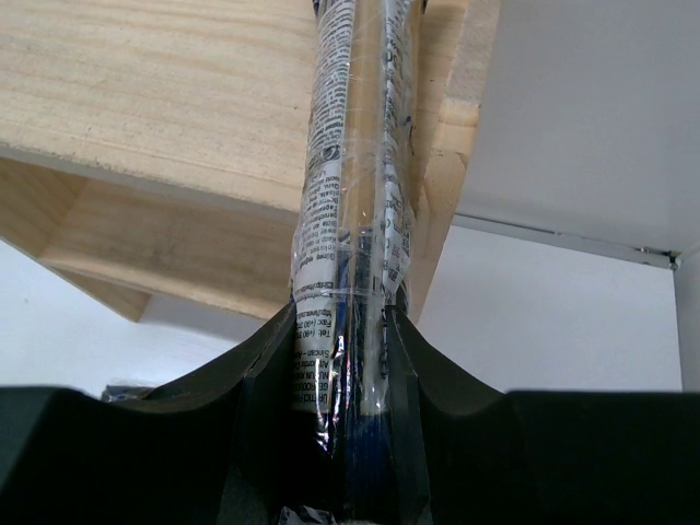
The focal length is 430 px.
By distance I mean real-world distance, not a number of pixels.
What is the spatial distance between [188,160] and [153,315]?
19.16 inches

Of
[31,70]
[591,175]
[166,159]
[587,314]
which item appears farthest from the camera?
[587,314]

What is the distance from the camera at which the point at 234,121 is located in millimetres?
224

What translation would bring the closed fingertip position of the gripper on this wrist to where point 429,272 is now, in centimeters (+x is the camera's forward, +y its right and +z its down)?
(6.6, 4.1, -1.2)

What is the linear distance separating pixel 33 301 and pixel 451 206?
2.348 ft

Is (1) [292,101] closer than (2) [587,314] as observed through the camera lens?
Yes

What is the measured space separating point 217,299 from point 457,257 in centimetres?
38.7

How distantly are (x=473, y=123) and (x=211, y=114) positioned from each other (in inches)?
5.59

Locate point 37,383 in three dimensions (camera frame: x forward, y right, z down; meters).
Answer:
(0.585, -0.444, 0.171)

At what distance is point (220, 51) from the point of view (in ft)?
0.814

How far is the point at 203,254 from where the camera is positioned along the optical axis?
42.9 cm

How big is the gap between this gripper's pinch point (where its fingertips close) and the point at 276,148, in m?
0.107

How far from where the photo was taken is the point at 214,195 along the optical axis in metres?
0.207

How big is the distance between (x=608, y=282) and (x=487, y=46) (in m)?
0.585

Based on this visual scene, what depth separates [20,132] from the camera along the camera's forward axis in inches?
8.85

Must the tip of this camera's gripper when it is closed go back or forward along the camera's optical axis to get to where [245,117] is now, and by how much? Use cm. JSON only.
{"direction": "forward", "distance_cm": 7.6}

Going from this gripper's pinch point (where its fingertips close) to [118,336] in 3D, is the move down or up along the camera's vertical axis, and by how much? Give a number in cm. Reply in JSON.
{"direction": "down", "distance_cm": 9.2}

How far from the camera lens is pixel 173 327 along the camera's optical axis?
0.620 m

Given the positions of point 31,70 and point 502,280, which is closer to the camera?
point 31,70

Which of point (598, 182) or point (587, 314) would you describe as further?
point (587, 314)

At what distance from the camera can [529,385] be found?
22.68 inches

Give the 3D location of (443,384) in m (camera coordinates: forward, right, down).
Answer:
(0.078, 0.015, 0.023)

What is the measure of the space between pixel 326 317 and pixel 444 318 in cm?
52.3

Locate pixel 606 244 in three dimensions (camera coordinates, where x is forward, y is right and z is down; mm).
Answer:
(675, 391, -24)

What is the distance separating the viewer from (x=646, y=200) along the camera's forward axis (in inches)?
22.91

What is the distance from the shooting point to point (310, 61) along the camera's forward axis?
0.242 metres

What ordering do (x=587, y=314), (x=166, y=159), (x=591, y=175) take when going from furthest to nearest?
(x=587, y=314), (x=591, y=175), (x=166, y=159)
